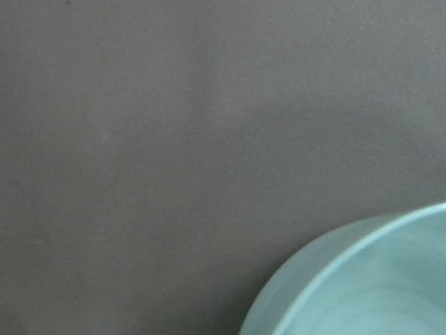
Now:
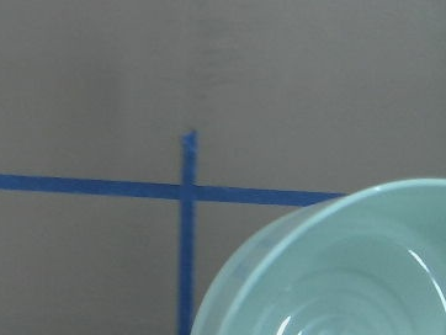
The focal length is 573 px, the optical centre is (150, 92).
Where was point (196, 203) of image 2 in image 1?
out of view
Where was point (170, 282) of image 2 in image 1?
out of view
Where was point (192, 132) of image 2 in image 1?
out of view
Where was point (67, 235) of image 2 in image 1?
out of view
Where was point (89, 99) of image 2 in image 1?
out of view
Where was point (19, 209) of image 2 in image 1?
out of view
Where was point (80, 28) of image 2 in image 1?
out of view
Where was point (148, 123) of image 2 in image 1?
out of view
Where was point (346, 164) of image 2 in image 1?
out of view
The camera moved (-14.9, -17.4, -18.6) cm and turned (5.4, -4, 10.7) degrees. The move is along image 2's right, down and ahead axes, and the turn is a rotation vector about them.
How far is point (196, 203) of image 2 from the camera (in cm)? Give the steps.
Same point in image 1: out of view, so can't triangulate
Estimated depth ≈ 37.5 cm
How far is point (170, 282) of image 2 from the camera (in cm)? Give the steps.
Same point in image 1: out of view, so can't triangulate
Estimated depth ≈ 36.5 cm
